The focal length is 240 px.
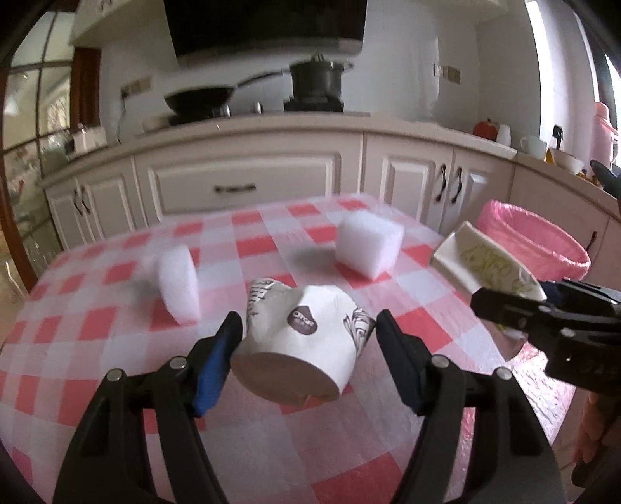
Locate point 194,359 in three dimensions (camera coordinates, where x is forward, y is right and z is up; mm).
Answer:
(75, -43, -39)

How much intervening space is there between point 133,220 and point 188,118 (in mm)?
434

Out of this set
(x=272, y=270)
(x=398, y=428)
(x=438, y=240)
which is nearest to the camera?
(x=398, y=428)

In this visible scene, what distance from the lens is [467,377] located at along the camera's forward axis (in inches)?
2.59

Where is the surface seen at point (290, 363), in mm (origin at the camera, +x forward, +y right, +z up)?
(75, -6, -36)

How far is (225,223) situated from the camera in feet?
1.384

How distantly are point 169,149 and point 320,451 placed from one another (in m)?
0.781

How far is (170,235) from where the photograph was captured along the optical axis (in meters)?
0.383

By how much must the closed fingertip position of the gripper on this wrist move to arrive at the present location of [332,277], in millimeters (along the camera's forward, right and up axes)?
(154, 27, 9)

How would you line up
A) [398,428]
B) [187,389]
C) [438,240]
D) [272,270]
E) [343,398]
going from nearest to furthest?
1. [187,389]
2. [398,428]
3. [343,398]
4. [272,270]
5. [438,240]

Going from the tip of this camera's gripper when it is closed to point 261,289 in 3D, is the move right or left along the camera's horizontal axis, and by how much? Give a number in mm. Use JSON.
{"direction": "left", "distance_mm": 22}

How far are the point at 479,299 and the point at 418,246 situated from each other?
252 millimetres

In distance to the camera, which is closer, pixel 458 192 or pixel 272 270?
pixel 272 270

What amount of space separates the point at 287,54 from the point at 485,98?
108.5 cm

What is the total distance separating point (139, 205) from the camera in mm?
682

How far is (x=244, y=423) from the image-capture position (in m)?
0.134

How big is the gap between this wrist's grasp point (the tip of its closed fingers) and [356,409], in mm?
86

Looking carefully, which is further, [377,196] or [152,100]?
[152,100]

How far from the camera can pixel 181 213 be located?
0.705m

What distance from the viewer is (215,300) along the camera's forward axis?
0.805ft

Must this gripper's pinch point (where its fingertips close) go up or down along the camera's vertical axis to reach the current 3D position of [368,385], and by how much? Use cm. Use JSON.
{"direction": "down", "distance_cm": 6.7}

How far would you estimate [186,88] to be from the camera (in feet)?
2.978

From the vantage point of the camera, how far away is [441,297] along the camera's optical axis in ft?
0.812

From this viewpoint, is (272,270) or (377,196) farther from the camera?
(377,196)

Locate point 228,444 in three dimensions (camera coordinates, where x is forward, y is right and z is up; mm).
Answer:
(118, -55, -129)

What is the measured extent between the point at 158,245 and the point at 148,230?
0.297 ft

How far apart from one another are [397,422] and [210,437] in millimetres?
133
